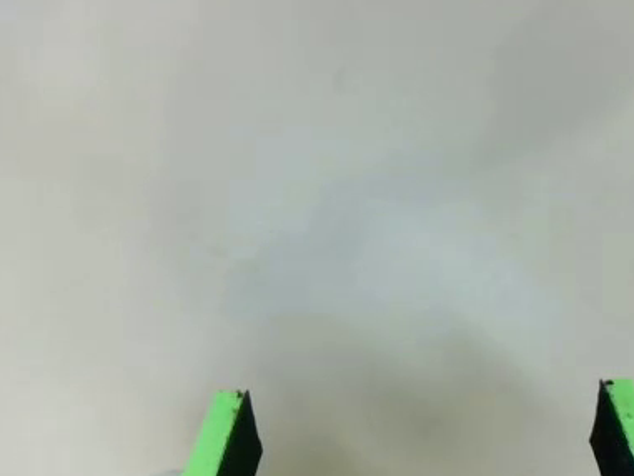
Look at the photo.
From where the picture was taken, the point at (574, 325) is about 24.9 centimetres away.
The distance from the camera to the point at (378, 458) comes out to 24.4 centimetres.
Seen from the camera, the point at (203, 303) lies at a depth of 25.1 centimetres.
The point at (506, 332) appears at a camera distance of 24.9 centimetres.
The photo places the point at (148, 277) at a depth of 25.2 centimetres.
